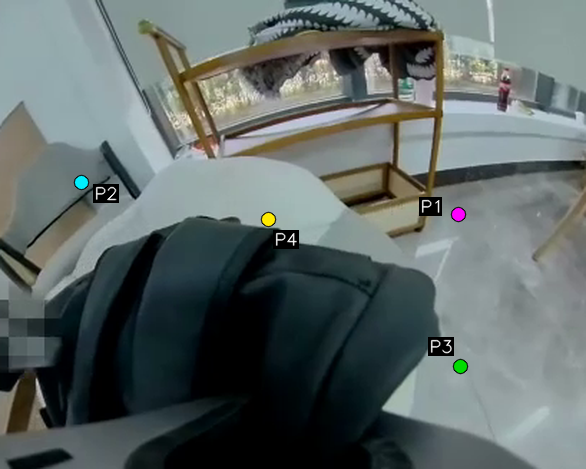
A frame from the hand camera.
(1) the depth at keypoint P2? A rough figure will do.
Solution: I'd estimate 63 centimeters.
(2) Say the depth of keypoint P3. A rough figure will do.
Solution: Estimated at 44 centimeters.
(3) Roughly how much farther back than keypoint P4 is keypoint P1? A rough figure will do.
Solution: Around 44 centimeters deeper.
